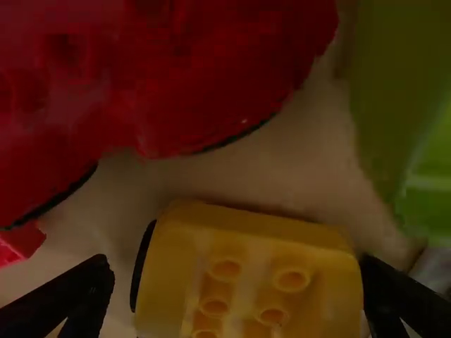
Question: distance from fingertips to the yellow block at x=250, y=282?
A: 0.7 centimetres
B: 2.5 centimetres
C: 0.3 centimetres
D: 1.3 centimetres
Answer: B

